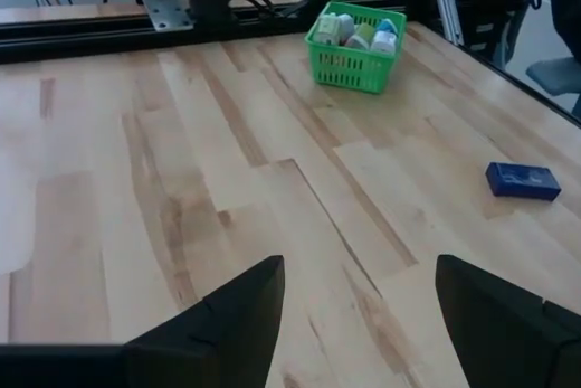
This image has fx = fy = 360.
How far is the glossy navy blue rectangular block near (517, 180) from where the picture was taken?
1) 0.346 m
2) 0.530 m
1
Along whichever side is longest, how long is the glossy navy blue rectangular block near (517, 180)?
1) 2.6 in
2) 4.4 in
1
